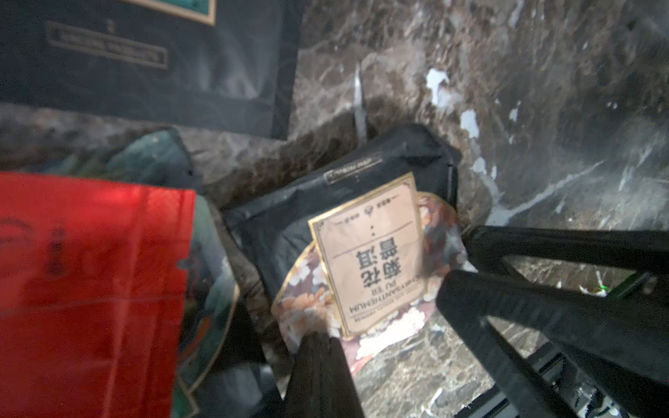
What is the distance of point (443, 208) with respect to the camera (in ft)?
0.316

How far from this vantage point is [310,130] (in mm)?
77

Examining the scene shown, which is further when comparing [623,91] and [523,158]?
[623,91]

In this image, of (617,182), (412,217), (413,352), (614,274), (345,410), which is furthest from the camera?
(614,274)

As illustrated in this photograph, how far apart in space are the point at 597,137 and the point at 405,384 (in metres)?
0.168

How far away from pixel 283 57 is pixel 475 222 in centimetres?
10.5

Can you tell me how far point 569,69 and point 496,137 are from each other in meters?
0.055

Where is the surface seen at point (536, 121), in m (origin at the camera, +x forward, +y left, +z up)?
(0.126, -0.095, 0.039)

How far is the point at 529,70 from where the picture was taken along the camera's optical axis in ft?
0.376

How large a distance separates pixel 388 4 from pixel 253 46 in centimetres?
4.3

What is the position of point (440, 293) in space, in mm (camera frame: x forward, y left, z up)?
(93, -36, -27)

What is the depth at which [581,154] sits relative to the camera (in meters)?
0.154

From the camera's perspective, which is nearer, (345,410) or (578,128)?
(345,410)

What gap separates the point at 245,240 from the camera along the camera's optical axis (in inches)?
2.93

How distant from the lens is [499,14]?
0.099m

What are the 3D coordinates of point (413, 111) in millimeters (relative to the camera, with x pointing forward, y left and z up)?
(92, -27, 32)

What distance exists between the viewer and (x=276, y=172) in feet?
0.248

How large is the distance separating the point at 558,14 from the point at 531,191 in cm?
7.4

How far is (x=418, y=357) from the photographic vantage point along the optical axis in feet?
0.431

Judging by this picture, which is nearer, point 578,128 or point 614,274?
point 578,128

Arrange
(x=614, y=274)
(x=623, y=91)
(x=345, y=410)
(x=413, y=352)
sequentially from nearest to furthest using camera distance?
(x=345, y=410) < (x=413, y=352) < (x=623, y=91) < (x=614, y=274)

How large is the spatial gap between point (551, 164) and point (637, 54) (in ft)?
0.281

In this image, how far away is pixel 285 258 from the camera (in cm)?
7.8
